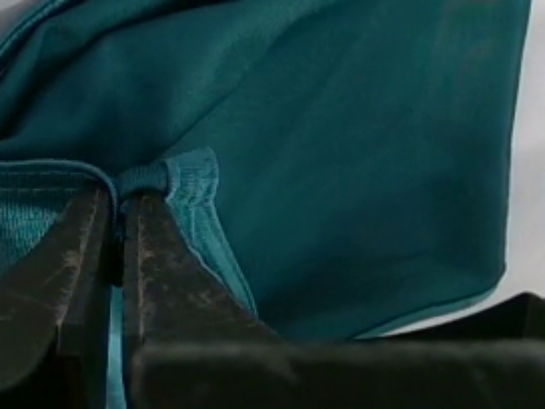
Please report the distance between the lens and the surface at [31, 299]. In cm, please. -> 9.0cm
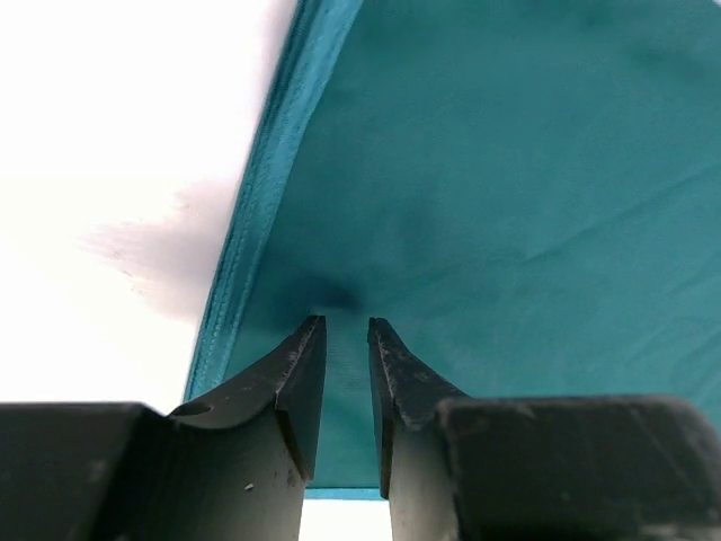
Please report the distance between the lens and the surface at [678, 95]. In cm, please. -> 14.1cm
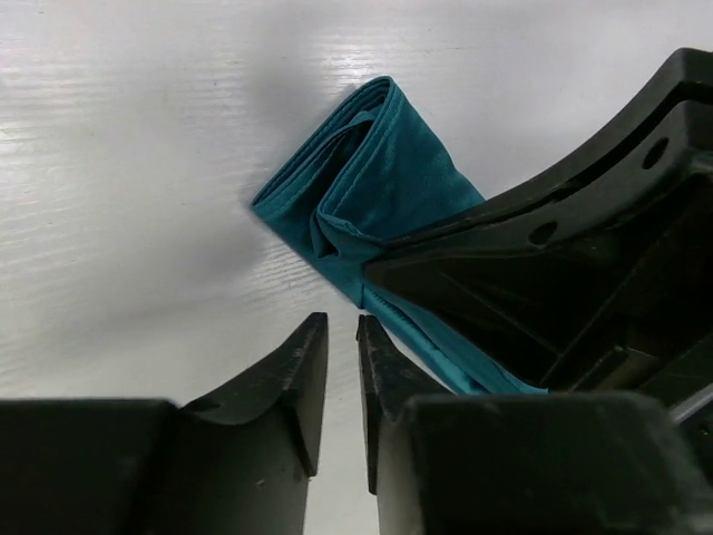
Please report the distance between the lens and the surface at [121, 383]. In cm, please. -> 17.2cm
